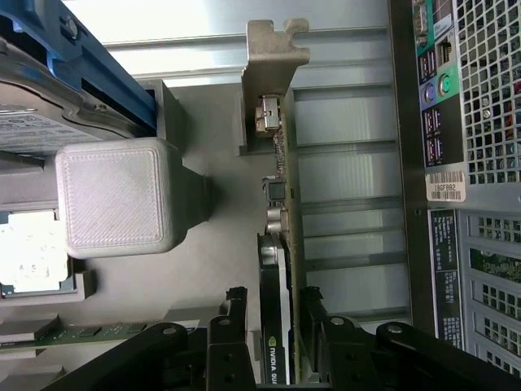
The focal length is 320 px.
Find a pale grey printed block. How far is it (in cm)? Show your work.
Position in the image: (115, 196)
Opposite edges: (129, 139), (138, 254)
Size in the image = √((138 - 129)² + (254 - 139)²) = 115 px
Real size ≈ 2.8 cm
Distance = focal length · real size / size in the image = 320 · 2.8 / 115 = 7.8 cm
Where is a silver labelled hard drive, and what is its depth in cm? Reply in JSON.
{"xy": [32, 131], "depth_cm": 14.2}
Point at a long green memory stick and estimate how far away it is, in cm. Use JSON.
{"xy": [77, 332], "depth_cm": 20.3}
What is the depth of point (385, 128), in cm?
22.4
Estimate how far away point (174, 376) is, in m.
0.093
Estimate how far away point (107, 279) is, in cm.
21.5
